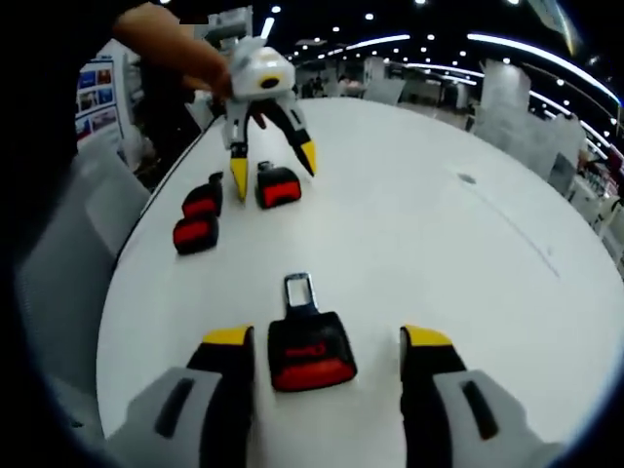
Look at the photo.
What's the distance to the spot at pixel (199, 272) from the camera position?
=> approx. 17.9 cm
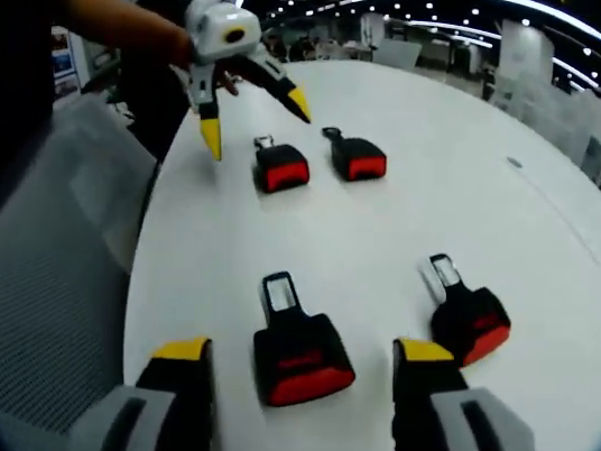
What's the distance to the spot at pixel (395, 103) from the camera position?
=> approx. 50.3 cm
